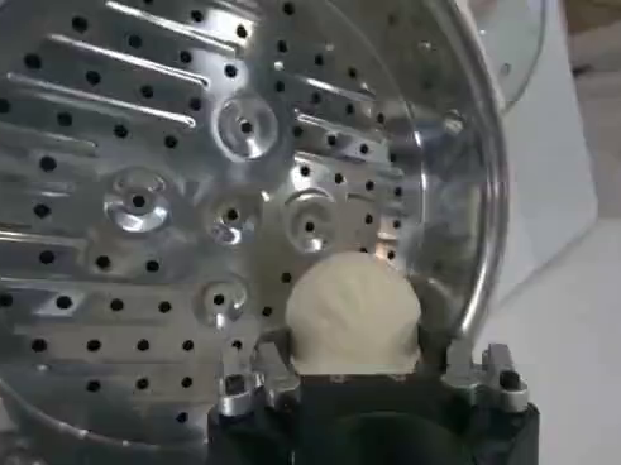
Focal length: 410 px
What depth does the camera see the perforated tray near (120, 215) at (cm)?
22.3 cm
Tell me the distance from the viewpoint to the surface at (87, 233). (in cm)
21.8 cm
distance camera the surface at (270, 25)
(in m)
0.241 m
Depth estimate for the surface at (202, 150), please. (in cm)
23.6 cm
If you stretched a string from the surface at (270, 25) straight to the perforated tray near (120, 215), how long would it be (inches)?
5.3 in
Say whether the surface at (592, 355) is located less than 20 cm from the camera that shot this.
No
